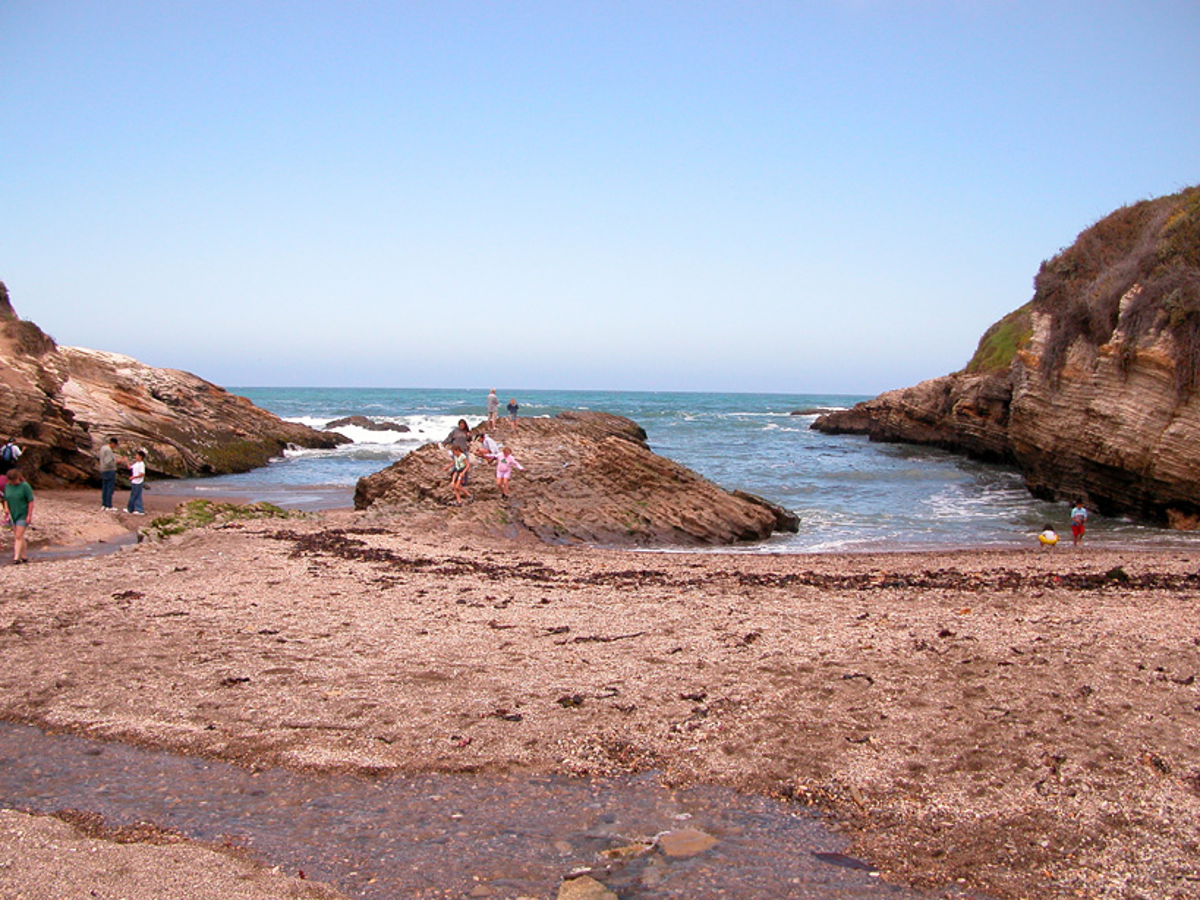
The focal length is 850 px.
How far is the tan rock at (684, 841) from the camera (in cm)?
446.5
